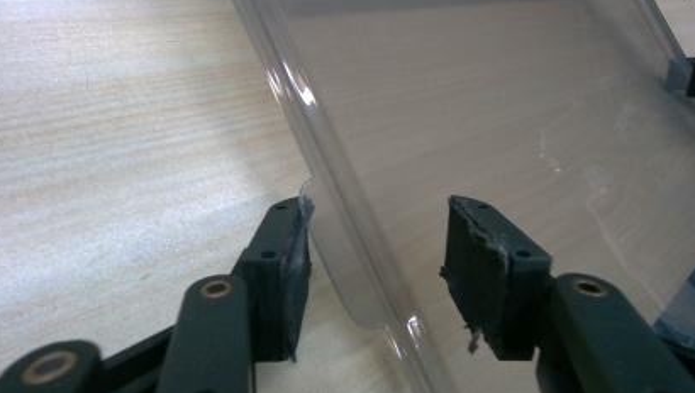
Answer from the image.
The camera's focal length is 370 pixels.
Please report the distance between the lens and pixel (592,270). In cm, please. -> Approximately 17.0 centimetres.
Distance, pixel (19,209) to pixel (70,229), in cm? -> Approximately 1.1 centimetres.
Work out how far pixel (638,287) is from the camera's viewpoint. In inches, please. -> Approximately 7.1 inches.
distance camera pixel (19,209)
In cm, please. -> Approximately 8.5 centimetres.
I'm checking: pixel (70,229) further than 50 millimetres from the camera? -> Yes.
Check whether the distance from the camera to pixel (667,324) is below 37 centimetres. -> Yes.
